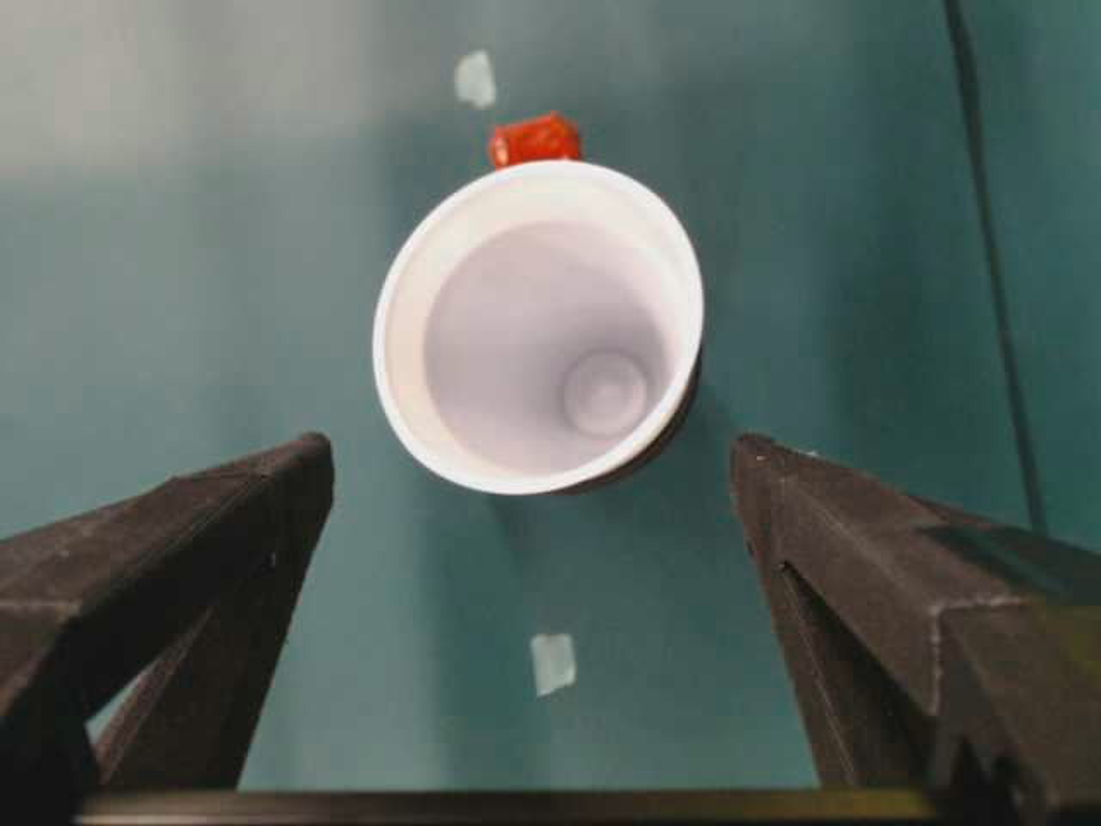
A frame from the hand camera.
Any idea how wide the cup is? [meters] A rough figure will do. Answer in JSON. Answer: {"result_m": 0.08}
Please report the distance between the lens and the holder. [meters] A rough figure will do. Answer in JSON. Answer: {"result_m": 0.25}
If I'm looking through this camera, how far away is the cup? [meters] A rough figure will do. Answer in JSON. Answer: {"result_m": 0.30}
